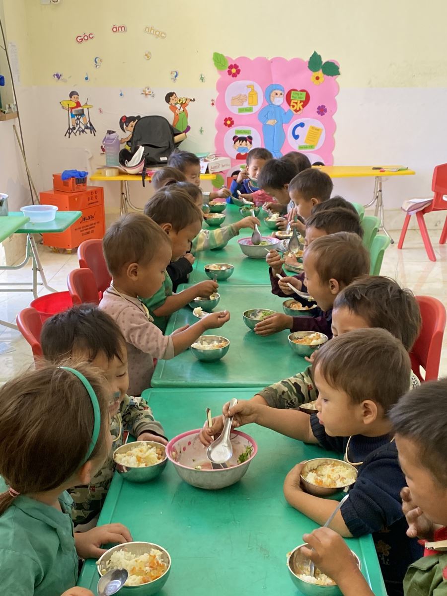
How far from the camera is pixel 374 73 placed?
632 cm

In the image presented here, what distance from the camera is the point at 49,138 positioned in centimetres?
636

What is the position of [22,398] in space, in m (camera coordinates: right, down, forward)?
(-0.33, 0.17, 0.99)

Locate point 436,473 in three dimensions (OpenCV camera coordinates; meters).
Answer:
(0.32, 0.27, 0.90)

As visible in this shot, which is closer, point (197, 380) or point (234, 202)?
point (197, 380)

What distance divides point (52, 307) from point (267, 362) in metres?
1.54

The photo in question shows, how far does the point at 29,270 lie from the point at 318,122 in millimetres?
3396

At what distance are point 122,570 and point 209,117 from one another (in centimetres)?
585

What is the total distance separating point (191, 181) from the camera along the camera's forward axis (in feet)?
13.8

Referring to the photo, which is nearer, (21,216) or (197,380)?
(197,380)

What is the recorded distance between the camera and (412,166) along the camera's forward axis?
667cm

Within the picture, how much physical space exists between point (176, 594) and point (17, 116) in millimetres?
5534

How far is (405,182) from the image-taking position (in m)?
6.73

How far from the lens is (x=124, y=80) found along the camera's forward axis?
6.18 metres

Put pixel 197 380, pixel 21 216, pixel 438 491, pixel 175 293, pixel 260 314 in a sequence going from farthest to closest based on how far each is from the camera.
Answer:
pixel 21 216 → pixel 175 293 → pixel 260 314 → pixel 197 380 → pixel 438 491

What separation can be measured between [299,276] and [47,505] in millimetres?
1865

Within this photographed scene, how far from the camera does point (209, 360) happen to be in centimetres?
190

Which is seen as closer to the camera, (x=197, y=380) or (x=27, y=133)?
(x=197, y=380)

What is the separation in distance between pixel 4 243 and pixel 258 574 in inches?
193

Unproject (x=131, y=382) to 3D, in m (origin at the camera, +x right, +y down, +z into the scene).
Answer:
(-0.32, 0.29, 2.06)

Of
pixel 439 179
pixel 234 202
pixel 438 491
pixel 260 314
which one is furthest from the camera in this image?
pixel 439 179

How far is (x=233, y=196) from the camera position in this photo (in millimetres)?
4773

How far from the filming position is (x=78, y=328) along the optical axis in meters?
1.44
